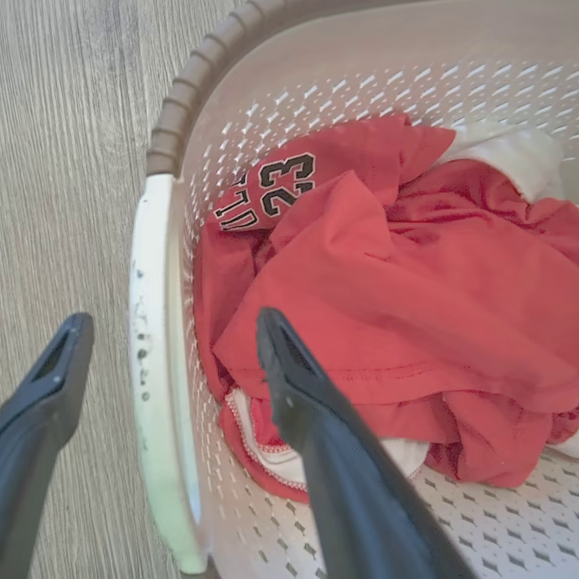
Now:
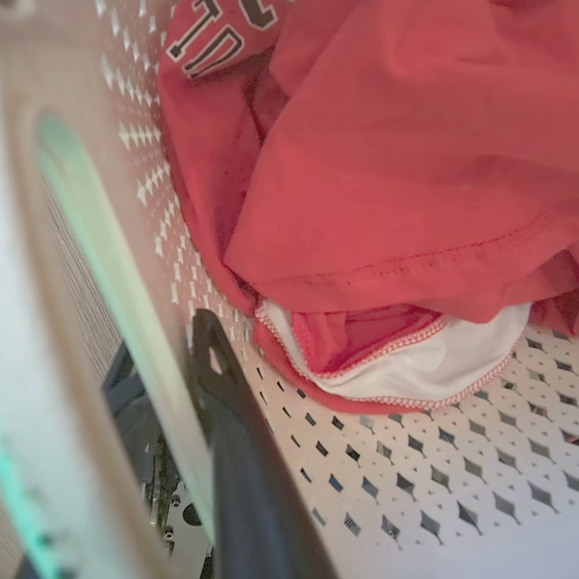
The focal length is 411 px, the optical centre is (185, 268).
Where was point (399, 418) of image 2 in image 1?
out of view
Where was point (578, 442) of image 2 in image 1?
out of view
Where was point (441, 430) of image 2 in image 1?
out of view
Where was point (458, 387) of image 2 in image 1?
out of view
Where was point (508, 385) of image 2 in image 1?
out of view
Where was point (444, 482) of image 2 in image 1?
out of view
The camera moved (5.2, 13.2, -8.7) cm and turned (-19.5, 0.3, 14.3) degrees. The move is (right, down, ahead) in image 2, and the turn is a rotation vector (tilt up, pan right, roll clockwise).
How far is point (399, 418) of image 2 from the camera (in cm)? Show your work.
Match in image 1: out of view, so can't triangulate
Depth by eye ≈ 16.9 cm
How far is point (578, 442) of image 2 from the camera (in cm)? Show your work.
Match in image 1: out of view, so can't triangulate
Depth by eye ≈ 14.5 cm
